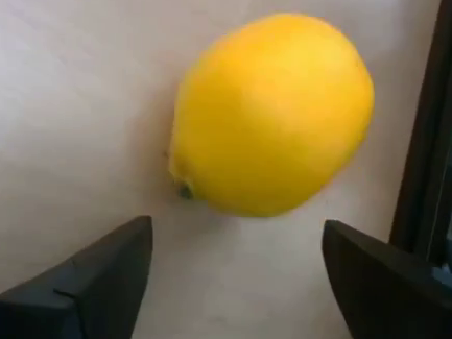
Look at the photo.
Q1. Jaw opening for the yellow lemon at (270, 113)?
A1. 5.7 centimetres wide.

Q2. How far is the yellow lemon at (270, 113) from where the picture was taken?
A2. About 8.6 centimetres.

